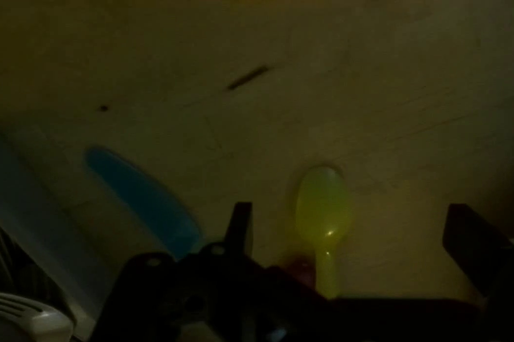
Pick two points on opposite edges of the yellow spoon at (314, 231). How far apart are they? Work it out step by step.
Real span: about 3.1 cm
Opposite edges: (294, 230), (346, 233)
Apparent span = sqrt((346 - 294)^2 + (233 - 230)^2) = 52 px
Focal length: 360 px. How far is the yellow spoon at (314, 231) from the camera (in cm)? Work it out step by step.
Depth = focal length * real span / apparent span = 360 * 3.1 / 52 = 21.5 cm
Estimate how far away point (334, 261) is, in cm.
22.9
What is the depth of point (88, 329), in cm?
19.9
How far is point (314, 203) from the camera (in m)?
0.201
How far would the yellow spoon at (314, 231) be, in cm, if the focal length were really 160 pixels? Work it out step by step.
Depth = focal length * real span / apparent span = 160 * 3.1 / 52 = 9.5 cm
